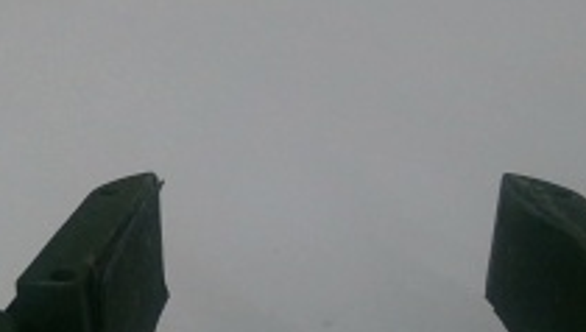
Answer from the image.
[request] From where this photo was taken, how far away is the spot at pixel (316, 135)? Answer in meters.
[reply] 0.219 metres
[request] the spot at pixel (341, 291) vs the spot at pixel (115, 149), which is further away
[reply] the spot at pixel (115, 149)
[request] Is the spot at pixel (498, 135) less than 0.4 metres from the camera?
[reply] yes
[request] Please report how much more distance separates the camera from the spot at pixel (210, 199) than from the spot at pixel (584, 291). Answer in meters.
[reply] 0.120 metres
